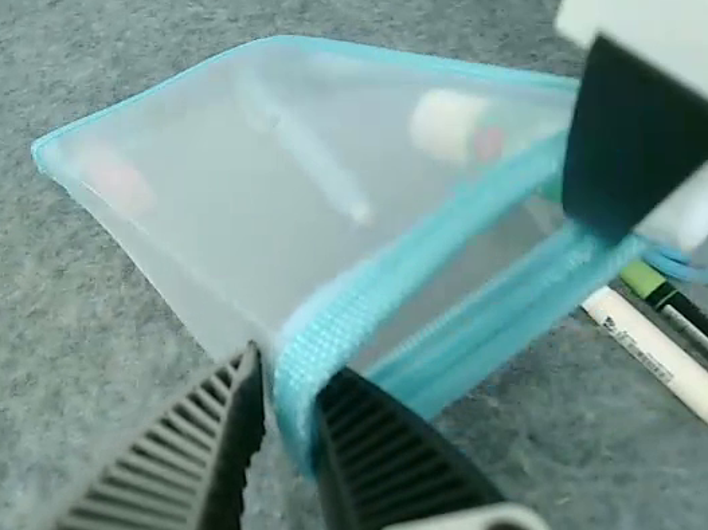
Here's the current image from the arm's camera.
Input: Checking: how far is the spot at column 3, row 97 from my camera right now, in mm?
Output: 278
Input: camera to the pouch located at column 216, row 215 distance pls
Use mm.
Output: 221
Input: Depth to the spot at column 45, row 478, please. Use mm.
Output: 196
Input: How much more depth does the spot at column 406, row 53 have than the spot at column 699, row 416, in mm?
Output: 86
